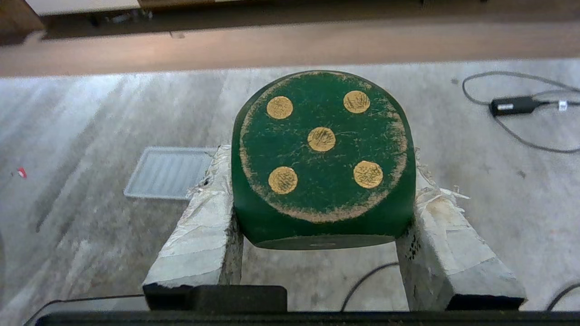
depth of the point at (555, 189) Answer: 74.2 centimeters
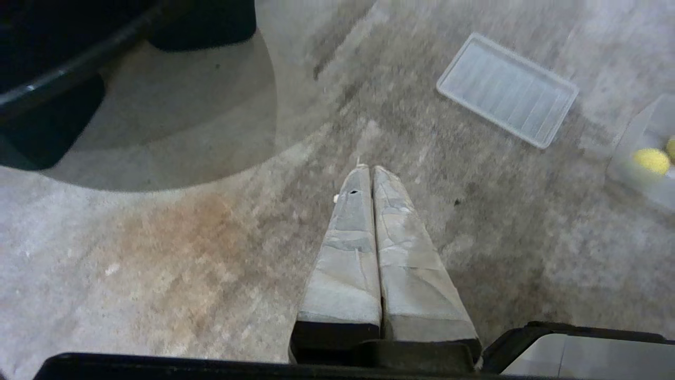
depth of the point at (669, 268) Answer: 64.2 centimeters
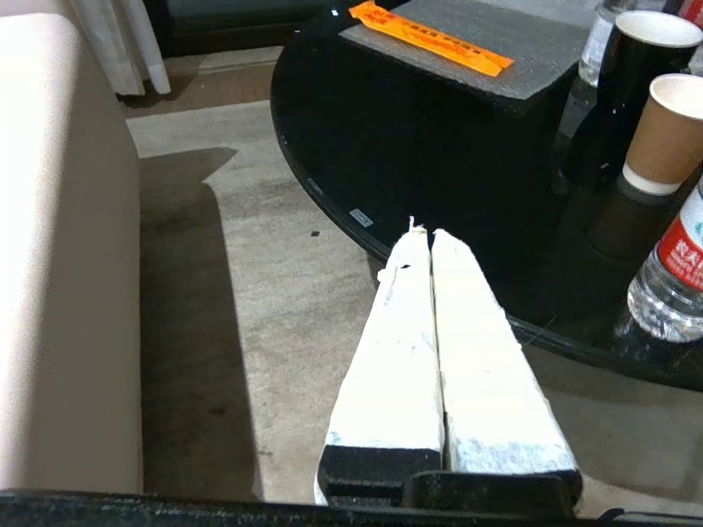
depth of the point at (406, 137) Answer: 52.7 centimeters
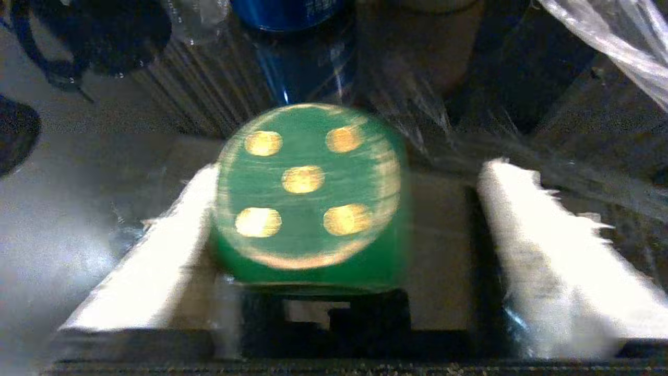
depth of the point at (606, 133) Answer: 13.5 centimeters
